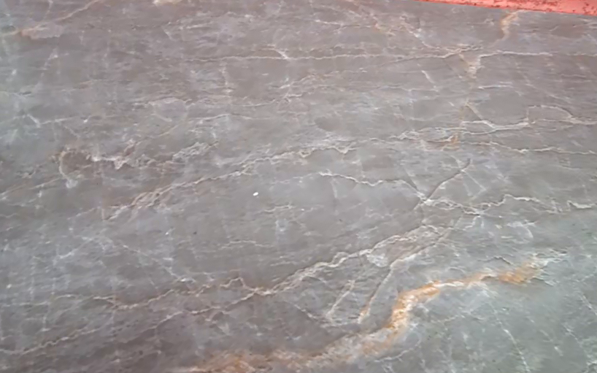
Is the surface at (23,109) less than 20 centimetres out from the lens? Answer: No
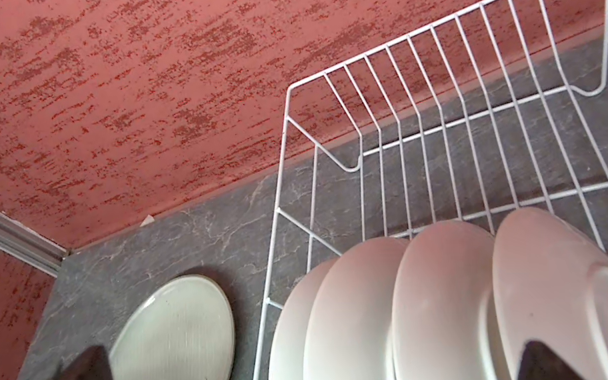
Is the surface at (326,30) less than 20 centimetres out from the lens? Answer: No
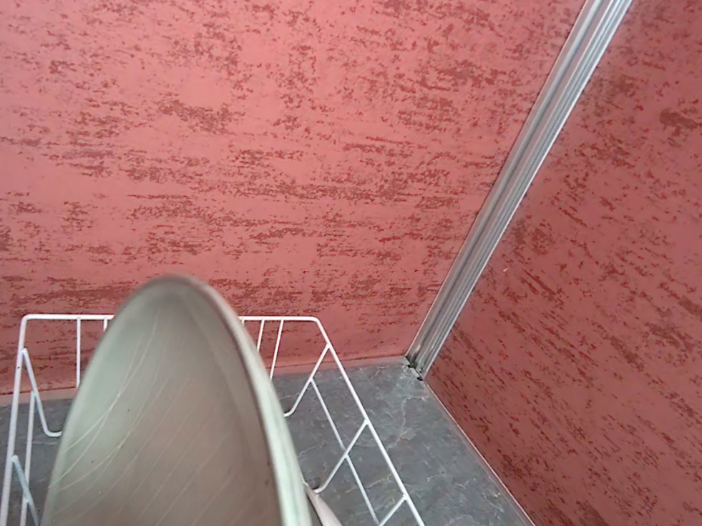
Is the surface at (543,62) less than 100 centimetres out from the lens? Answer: Yes
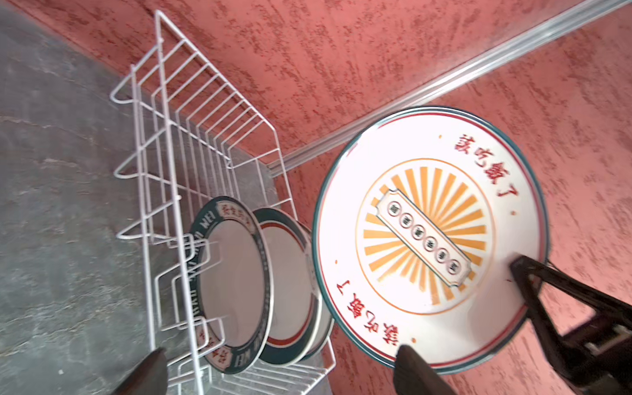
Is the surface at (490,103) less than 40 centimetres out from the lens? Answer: No
